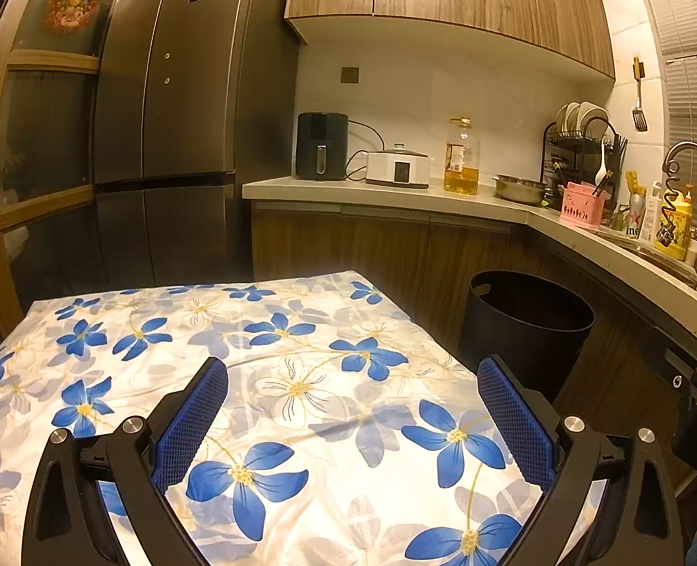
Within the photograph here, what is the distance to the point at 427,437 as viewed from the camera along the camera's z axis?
0.263 m

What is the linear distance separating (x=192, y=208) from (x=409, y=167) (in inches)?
31.29

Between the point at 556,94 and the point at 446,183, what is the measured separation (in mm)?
900

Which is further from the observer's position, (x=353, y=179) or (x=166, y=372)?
(x=353, y=179)

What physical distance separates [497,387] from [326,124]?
1272 millimetres

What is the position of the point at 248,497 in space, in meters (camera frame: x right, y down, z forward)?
(-0.080, 0.171, 0.189)

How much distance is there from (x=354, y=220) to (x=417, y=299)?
35.1cm

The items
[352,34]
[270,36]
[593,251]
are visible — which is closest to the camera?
[593,251]

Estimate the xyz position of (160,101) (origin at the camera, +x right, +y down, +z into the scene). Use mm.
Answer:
(-630, -602, 738)

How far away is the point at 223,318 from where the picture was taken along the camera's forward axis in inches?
16.95

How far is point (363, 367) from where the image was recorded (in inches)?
14.11

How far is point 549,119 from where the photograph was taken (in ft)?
3.839

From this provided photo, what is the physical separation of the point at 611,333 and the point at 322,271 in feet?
2.896

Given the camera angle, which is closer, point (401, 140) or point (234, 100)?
point (234, 100)

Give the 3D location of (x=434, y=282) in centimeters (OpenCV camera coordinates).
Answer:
(29.3, -0.2, 101.5)

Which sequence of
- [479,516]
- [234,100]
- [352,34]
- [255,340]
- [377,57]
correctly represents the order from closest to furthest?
[479,516], [255,340], [234,100], [352,34], [377,57]

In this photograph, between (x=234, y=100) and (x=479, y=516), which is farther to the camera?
(x=234, y=100)

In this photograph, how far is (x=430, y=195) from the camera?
3.008 ft

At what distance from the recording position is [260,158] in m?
1.065

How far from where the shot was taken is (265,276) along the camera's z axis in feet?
3.563

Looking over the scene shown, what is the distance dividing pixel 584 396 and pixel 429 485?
1.789 feet

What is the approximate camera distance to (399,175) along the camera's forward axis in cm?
110.3

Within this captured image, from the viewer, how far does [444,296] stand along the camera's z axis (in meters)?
1.031
